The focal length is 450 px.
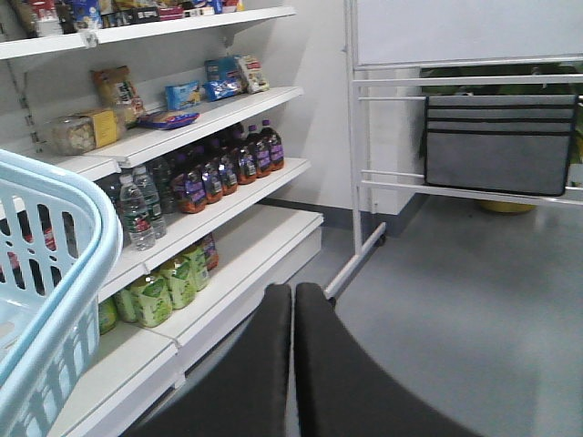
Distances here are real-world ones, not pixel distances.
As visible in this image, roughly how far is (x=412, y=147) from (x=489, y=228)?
50.9 centimetres

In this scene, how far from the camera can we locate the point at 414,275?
176.9 centimetres

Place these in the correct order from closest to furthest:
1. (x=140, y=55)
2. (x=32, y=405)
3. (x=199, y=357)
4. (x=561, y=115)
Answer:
(x=32, y=405), (x=561, y=115), (x=199, y=357), (x=140, y=55)

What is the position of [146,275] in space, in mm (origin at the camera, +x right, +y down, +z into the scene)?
(-419, 204, 1324)

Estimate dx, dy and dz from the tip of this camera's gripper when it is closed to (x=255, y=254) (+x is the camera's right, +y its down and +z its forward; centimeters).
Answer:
(-13.2, 15.6, 159.1)

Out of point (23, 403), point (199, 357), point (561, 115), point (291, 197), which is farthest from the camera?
point (291, 197)

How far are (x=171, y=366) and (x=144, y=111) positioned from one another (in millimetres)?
800

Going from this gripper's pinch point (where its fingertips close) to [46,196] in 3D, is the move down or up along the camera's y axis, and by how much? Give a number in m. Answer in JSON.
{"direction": "up", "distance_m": 0.036}

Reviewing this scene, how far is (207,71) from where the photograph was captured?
1.78 meters

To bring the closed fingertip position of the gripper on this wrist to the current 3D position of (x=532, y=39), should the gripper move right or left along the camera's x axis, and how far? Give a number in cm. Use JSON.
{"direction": "right", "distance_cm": 64.2}

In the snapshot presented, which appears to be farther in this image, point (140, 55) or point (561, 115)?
point (140, 55)

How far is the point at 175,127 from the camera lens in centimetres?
134.8

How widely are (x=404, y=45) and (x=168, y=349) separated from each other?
113.8 centimetres

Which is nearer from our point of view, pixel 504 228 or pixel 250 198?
pixel 250 198

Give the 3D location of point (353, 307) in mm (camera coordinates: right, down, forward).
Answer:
(226, 364, 1619)

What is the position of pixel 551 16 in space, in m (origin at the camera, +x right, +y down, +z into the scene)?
(0.670, -0.485, 1.168)

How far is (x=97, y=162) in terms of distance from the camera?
1.13 m

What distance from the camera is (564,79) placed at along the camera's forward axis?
120.1cm

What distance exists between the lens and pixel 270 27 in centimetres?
194.4

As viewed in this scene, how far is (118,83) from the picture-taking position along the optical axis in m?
1.44

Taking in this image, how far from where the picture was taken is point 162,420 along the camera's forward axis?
6.2 centimetres

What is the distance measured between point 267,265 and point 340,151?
2.182ft

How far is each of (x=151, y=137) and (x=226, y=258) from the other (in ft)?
1.96

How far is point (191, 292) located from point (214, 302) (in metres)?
0.08

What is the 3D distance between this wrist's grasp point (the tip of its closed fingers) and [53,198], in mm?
237

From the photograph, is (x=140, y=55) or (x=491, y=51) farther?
(x=140, y=55)

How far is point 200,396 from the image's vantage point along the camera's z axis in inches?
2.71
